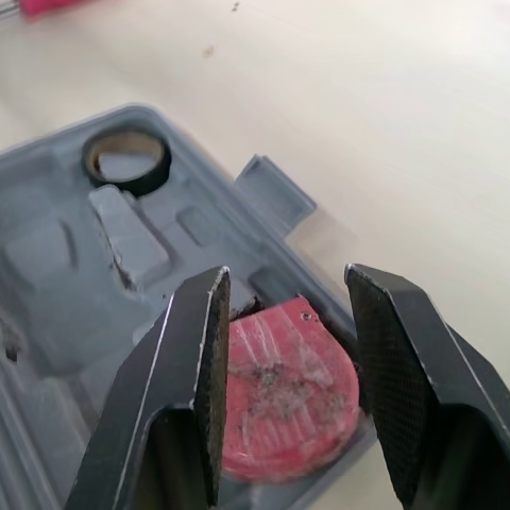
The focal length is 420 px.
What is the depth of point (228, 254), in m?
0.184
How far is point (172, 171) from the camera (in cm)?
21.0
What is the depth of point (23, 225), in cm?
18.9
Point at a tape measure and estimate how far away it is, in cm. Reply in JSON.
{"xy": [279, 387], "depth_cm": 15.0}
